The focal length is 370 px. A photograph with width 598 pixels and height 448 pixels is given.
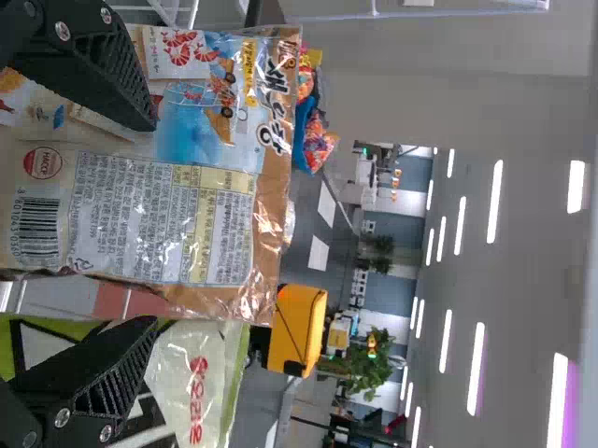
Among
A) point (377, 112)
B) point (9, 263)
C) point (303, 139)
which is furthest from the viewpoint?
point (377, 112)

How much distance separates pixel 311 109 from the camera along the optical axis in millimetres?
1405

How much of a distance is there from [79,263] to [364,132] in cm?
203.9

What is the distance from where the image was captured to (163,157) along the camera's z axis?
0.571ft

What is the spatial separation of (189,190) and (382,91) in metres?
1.608

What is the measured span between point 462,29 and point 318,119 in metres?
0.625

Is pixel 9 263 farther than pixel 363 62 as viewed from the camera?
No

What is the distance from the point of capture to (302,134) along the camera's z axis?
54.28 inches

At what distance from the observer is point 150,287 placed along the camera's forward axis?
0.172 meters

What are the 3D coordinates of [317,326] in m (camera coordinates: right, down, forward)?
(0.120, 0.908, 3.192)

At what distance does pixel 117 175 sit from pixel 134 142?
0.69 inches

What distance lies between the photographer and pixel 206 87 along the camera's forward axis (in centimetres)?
18.3

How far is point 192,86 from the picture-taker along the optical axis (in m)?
0.181

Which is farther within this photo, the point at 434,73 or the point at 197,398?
the point at 434,73

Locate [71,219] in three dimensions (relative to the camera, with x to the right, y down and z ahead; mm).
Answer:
(-102, -1, 161)

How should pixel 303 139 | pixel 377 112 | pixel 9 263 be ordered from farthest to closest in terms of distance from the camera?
pixel 377 112 → pixel 303 139 → pixel 9 263

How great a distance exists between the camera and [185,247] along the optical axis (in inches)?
6.91

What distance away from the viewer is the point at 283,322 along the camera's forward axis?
3.158 metres

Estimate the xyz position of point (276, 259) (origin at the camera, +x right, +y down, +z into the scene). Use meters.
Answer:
(-0.015, 0.020, 0.197)

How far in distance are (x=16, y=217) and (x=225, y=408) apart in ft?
0.476

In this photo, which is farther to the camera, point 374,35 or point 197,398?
point 374,35

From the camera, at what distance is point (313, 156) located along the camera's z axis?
144.4 cm

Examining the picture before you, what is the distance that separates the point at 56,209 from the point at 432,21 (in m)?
1.545
